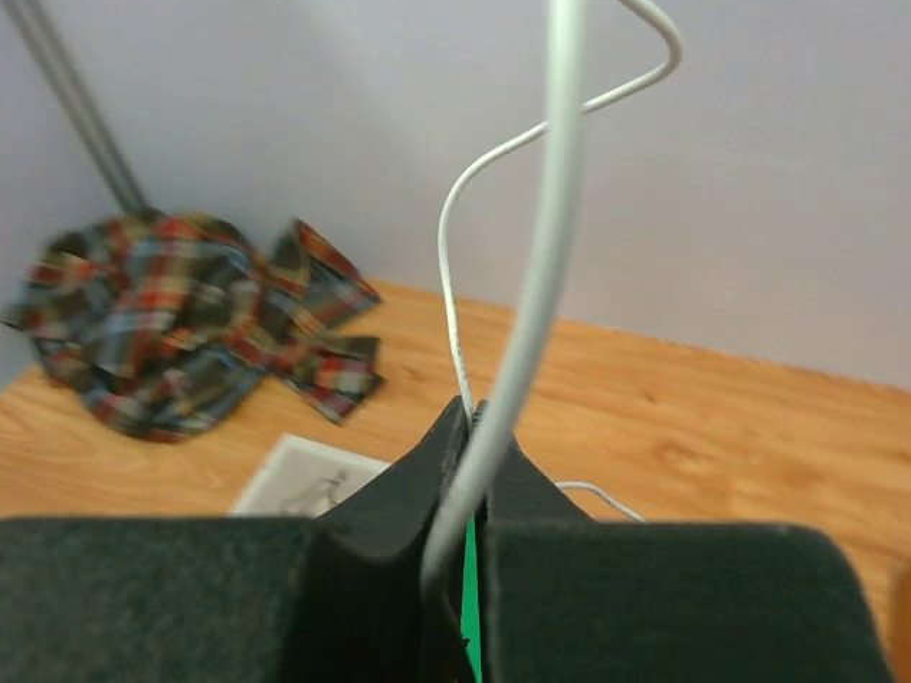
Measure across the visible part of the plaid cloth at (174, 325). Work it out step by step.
Actual size: about 37.1 cm
Opposite edges: (22, 331), (346, 320)
Size in pixels = sqrt((346 - 22)^2 + (331 - 320)^2) = 324 px
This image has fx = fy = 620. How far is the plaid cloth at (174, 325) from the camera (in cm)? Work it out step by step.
Depth = focal length * actual size / size in pixels = 620 * 37.1 / 324 = 71.0 cm
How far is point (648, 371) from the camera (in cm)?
67.5
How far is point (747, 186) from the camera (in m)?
0.547
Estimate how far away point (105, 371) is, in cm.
66.1
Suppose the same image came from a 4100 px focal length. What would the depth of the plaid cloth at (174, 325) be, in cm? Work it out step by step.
Depth = focal length * actual size / size in pixels = 4100 * 37.1 / 324 = 469.5 cm
